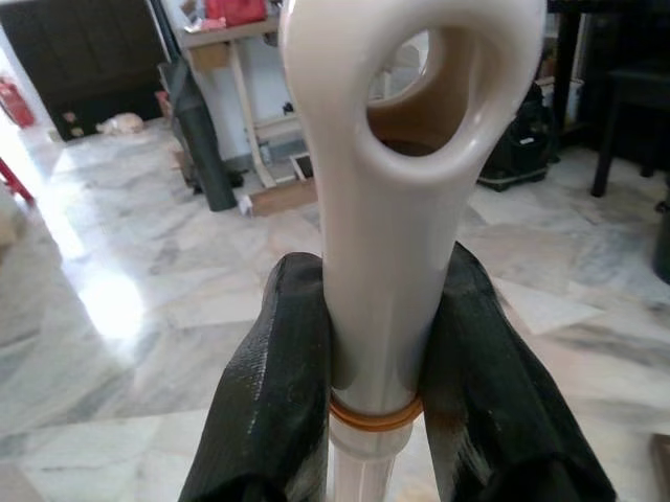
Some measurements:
Find the distance between the surface at <378, 306> and the surface at <58, 406>.
The distance from the surface at <378, 306> to the surface at <58, 406> is 130.5 centimetres.
what's the real distance the surface at <565, 280> to the surface at <84, 415>
The 3D distance between the surface at <565, 280> and the surface at <84, 415> comes to 131.0 centimetres.
I need to know which of the surface at <46, 418> and the surface at <378, 306> is farther from the camera.
Of the two, the surface at <46, 418> and the surface at <378, 306>, the farther is the surface at <46, 418>.
Depth of the surface at <443, 310> from the viewer?
The surface at <443, 310> is at a depth of 7.4 centimetres.
Is the surface at <84, 415> more in the foreground than the surface at <386, 416>?
No
Distance between the surface at <443, 310> and the surface at <46, 418> please
The surface at <46, 418> lies at a distance from the surface at <443, 310> of about 130.0 centimetres.
